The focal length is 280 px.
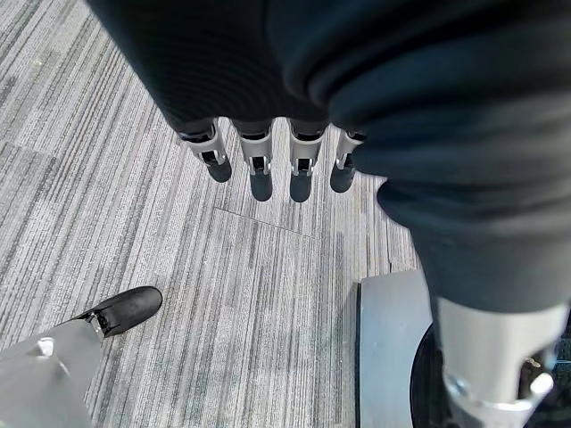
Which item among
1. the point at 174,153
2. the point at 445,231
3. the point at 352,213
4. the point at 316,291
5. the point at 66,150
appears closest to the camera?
the point at 445,231

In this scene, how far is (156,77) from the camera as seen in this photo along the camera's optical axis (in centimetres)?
7.0

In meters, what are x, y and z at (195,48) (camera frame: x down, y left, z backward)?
(-0.041, 0.021, -0.061)

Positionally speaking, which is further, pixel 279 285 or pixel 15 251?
pixel 279 285

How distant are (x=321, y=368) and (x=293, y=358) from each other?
0.083 metres

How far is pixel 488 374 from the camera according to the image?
8.1 cm

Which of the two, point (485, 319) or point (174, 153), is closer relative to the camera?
point (485, 319)

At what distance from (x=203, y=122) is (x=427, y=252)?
0.079 metres

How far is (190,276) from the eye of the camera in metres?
0.581

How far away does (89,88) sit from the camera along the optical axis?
551 millimetres

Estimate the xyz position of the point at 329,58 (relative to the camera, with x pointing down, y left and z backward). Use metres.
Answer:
(-0.035, -0.008, -0.056)

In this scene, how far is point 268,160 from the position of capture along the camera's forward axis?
15.7 cm

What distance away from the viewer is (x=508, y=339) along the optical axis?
0.240 ft

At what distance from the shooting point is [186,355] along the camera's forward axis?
1.779ft

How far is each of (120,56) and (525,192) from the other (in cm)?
77.4

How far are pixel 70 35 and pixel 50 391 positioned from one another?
0.675m

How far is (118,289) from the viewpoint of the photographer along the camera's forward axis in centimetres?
51.7

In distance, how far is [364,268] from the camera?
0.841 meters

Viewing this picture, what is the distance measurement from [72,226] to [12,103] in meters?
0.236

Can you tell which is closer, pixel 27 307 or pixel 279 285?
pixel 27 307

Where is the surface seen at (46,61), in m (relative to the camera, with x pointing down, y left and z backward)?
(-0.325, 0.465, -0.521)

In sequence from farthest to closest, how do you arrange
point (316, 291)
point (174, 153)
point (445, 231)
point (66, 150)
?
point (316, 291)
point (174, 153)
point (66, 150)
point (445, 231)

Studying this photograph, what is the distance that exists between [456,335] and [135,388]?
578 millimetres
